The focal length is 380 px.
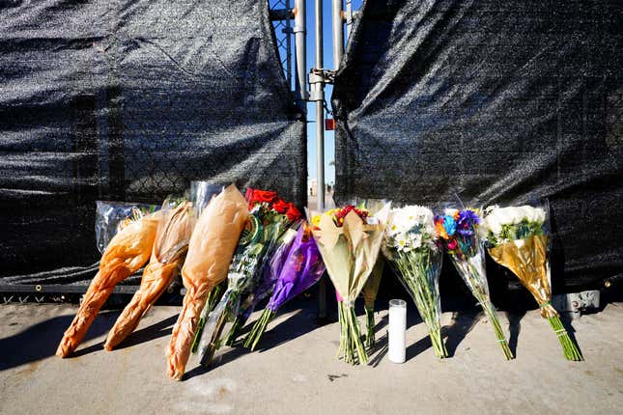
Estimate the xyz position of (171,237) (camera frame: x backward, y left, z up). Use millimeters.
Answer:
(-2584, 955, -207)

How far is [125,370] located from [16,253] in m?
1.79

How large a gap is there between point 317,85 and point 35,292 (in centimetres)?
303

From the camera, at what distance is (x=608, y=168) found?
10.3ft

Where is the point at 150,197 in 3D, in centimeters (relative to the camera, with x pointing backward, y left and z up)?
(-321, 137, 9)

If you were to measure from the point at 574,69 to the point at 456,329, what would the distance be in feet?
7.56

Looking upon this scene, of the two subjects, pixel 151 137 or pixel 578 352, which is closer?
pixel 578 352

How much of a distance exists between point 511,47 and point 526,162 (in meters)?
0.94

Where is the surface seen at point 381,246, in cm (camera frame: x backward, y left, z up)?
(-251, -46, -26)

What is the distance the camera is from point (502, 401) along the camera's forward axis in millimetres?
2021

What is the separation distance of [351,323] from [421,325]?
82cm

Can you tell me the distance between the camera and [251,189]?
2.84 metres

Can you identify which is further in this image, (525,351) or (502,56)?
(502,56)

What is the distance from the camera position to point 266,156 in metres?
3.16

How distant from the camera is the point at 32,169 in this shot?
10.6 ft

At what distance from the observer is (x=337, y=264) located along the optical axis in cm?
243

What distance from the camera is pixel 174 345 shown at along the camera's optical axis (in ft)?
7.61

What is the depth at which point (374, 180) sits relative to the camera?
315 centimetres

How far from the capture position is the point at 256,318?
3.14m

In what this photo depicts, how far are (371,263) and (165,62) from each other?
7.71ft
